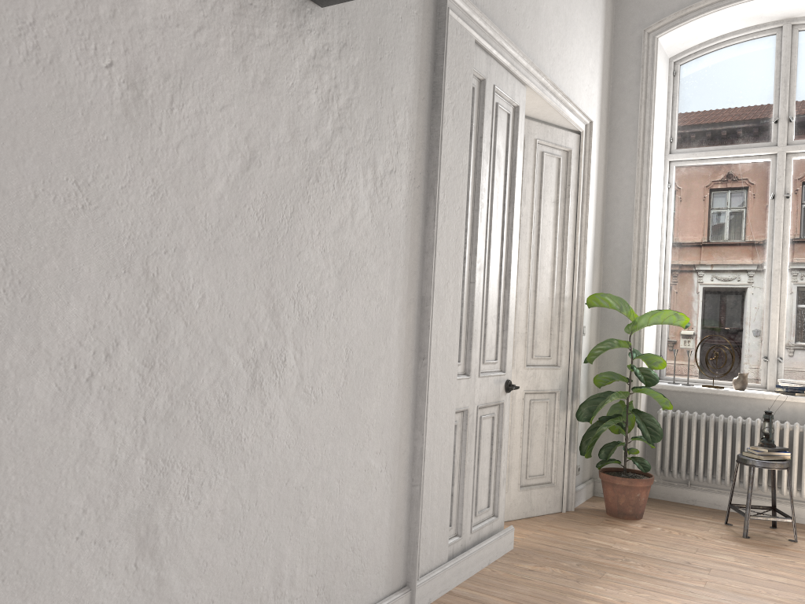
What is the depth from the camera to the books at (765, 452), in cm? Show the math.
Edges: (746, 449), (789, 452)
Actual span across the view ≈ 30.3 cm
Span in the image = √((789 − 746)² + (452 − 449)²) = 43 px
Focal length ≈ 700 px
Depth = focal length × actual span / span in the image = 700 × 30.3 / 43 = 493.3 cm
